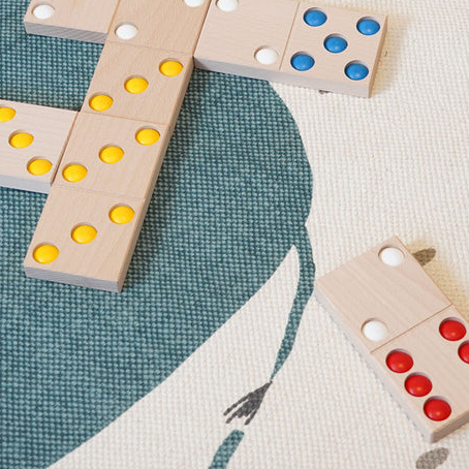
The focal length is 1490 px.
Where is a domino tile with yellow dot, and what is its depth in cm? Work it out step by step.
Position in the image: (85, 239)
Edges: (24, 264), (146, 209)
Size in pixels = √((146 − 24)² + (264 − 209)²) = 134 px
True size ≈ 4.8 cm
Depth = focal length × true size ÷ size in pixels = 1490 × 4.8 ÷ 134 = 53.4 cm
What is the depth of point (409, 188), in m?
0.558
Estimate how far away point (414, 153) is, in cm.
56.6
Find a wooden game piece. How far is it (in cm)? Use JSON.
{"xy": [414, 339], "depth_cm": 51.5}
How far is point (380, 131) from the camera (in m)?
0.571
